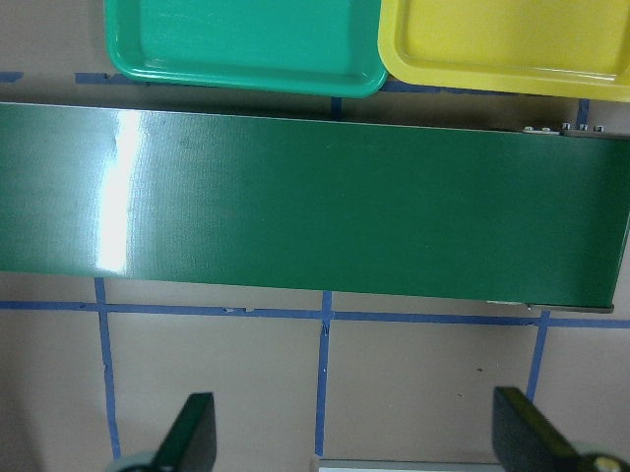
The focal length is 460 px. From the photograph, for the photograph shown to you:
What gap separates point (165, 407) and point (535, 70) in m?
0.53

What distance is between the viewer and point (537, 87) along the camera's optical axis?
40.4 centimetres

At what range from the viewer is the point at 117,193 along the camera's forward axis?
1.295 feet

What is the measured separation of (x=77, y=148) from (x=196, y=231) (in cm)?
12.0

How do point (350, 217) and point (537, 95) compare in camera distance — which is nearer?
point (350, 217)

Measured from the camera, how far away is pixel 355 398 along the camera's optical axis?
0.53 metres

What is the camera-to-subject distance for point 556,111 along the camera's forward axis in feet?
1.44

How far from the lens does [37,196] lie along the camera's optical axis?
39.6cm

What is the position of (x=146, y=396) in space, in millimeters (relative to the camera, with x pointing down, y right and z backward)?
(187, -198, -531)

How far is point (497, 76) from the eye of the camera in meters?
0.40

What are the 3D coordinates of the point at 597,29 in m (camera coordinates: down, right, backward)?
(-0.190, 0.256, -0.416)

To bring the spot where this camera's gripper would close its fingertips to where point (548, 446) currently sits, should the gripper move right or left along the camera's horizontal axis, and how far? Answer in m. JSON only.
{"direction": "right", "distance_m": 0.044}

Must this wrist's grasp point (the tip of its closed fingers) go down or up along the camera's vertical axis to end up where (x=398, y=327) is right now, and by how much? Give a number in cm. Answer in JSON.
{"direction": "down", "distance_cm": 4.3}

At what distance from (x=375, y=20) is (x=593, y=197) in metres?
0.24

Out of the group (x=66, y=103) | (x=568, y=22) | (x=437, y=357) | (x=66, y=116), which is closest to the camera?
(x=66, y=116)

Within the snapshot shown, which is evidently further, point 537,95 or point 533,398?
point 533,398

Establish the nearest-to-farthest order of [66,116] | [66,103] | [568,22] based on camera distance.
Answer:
[66,116] < [568,22] < [66,103]

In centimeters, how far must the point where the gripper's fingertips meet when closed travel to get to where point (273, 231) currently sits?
25.4

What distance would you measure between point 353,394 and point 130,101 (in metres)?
0.39

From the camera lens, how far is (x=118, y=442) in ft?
1.81

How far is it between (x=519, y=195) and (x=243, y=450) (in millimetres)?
424

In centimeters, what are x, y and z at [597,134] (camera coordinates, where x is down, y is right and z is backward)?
(-8.4, 23.1, -37.7)

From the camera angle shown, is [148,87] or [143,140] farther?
[148,87]

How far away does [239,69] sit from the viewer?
0.42 m

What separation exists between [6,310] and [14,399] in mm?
117

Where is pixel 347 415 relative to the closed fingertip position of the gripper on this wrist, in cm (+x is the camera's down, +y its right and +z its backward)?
(15.2, 2.4, -37.4)

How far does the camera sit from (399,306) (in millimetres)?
494
